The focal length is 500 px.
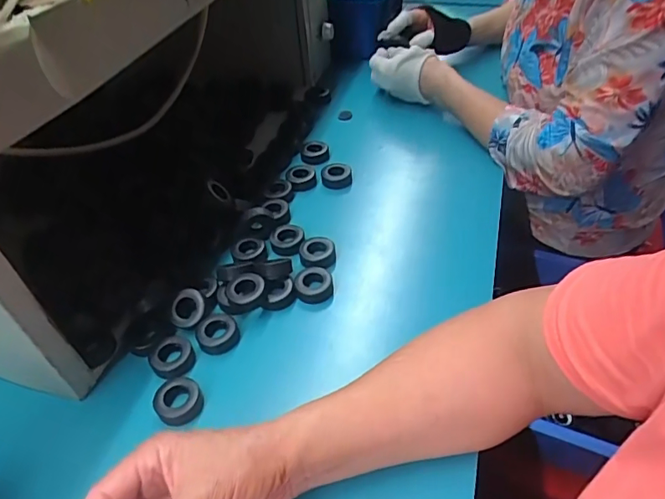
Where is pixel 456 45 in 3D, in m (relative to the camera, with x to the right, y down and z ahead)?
(0.235, -0.387, 0.948)

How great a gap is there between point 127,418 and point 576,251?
0.682m

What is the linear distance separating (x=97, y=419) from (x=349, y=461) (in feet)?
0.855

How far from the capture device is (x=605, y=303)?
0.300m

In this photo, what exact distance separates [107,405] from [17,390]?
80 mm

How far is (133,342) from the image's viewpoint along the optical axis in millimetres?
472

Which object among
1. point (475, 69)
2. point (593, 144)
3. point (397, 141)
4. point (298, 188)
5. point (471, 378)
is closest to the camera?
point (471, 378)

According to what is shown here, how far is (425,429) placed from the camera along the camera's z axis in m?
0.332

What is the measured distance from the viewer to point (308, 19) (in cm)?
101.2

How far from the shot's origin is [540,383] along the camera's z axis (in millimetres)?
339

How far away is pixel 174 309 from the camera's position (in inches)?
18.93

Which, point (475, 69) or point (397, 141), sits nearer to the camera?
point (397, 141)

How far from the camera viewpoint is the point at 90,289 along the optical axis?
481mm

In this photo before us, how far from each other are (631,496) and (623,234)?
2.035 ft

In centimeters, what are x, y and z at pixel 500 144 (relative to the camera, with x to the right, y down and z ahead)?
(20.8, -13.0, 62.0)

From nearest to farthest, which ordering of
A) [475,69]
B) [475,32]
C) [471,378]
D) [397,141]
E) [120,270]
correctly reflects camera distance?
[471,378] < [120,270] < [397,141] < [475,32] < [475,69]

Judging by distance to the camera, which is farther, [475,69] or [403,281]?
[475,69]

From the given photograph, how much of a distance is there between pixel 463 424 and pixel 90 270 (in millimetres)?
370

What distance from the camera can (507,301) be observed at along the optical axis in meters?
0.374

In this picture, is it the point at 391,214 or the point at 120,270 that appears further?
the point at 391,214

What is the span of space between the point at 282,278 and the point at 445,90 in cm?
40.5

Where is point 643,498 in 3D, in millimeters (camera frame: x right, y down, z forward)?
(150, 120, 241)

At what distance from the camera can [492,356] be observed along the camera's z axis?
1.099 feet
